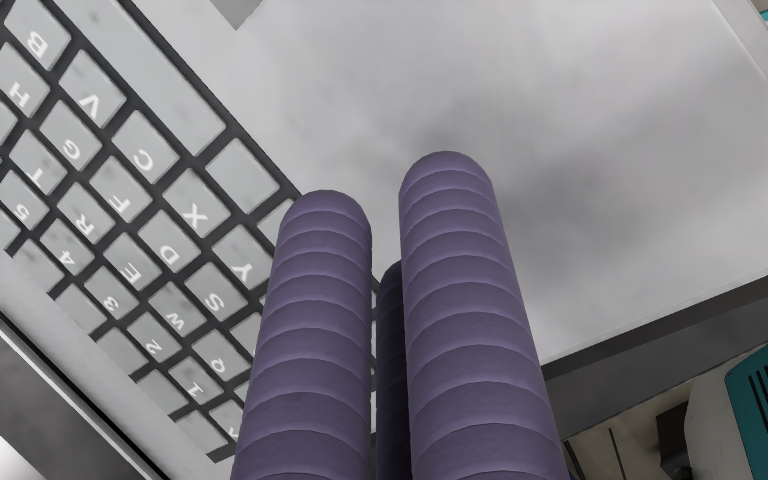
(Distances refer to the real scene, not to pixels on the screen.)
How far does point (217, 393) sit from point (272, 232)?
0.08 m

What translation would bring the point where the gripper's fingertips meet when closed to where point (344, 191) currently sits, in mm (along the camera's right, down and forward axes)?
(-13, -9, 51)

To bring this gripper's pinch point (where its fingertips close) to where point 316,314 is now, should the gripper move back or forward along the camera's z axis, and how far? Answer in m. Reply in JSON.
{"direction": "back", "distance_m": 0.040}

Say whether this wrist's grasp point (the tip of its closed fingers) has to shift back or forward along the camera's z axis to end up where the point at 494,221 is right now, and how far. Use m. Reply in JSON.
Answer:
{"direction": "back", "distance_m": 0.030}

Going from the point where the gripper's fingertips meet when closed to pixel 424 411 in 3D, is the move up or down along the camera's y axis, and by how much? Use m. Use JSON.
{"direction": "down", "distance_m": 0.023}

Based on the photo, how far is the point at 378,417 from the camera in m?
0.11

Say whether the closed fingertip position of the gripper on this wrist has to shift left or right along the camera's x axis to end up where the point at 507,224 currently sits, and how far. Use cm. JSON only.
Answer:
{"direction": "right", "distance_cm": 2.8}

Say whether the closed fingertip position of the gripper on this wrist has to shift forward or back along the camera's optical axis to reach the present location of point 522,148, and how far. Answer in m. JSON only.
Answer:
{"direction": "forward", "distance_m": 0.024}

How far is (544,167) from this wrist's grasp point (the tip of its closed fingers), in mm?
44

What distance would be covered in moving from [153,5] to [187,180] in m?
0.05

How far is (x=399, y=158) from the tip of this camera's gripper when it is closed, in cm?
4.2

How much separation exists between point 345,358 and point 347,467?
0.056 feet

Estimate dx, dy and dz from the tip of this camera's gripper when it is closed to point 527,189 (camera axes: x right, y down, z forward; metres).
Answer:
(0.031, -0.008, 0.029)

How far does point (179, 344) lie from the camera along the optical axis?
0.25m

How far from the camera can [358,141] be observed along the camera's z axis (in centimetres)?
18.2

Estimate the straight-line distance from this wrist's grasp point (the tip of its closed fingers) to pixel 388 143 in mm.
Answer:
43

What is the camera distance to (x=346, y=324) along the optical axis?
0.10 metres

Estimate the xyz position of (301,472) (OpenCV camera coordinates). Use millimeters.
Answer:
(-9, 26, 80)

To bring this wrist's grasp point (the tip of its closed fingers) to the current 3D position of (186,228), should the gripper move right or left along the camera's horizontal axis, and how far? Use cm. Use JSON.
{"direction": "left", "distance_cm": 6.3}

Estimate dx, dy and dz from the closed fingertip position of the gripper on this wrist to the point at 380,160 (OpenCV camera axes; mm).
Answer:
(-3, -16, 42)
